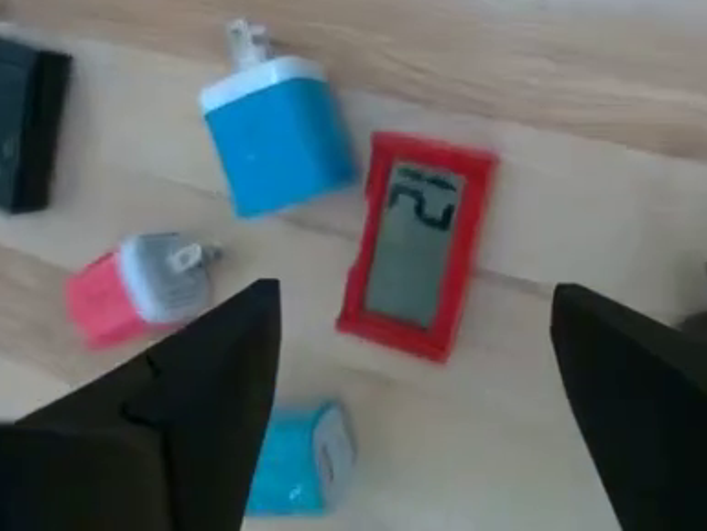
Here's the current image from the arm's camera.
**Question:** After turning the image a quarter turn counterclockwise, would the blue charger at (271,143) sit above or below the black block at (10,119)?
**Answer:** above

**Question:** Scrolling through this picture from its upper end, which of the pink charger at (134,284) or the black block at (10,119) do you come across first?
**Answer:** the black block

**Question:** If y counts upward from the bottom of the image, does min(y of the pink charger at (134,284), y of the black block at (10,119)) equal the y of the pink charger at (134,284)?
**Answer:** yes

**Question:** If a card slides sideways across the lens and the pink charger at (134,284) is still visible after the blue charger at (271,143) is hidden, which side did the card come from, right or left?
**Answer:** right

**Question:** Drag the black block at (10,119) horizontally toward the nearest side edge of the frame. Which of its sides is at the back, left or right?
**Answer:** right

